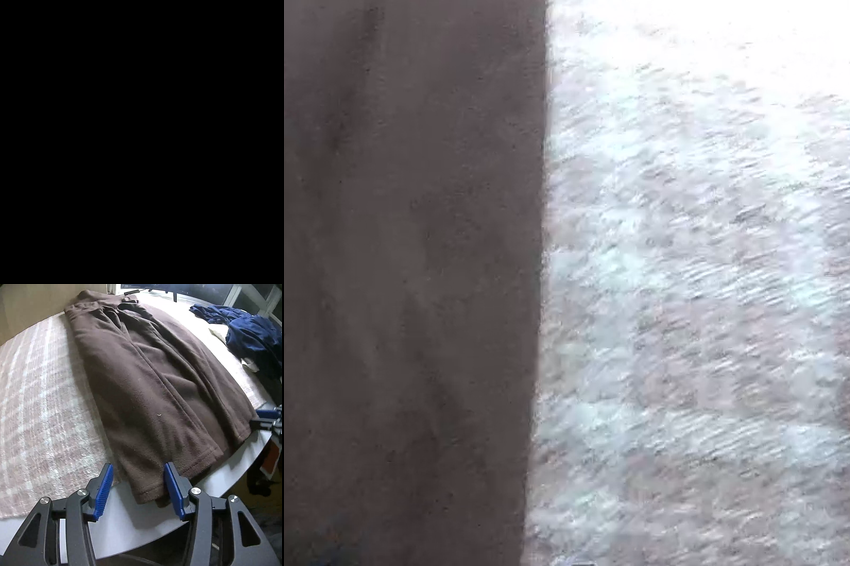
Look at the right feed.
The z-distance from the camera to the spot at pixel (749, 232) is 7.2 inches.
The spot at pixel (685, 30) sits 8.8 inches from the camera.
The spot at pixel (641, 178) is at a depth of 7.5 inches.
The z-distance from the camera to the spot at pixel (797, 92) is 8.3 inches.
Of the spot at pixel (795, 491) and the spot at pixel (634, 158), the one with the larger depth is the spot at pixel (634, 158).
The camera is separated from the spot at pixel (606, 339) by 6.5 inches.
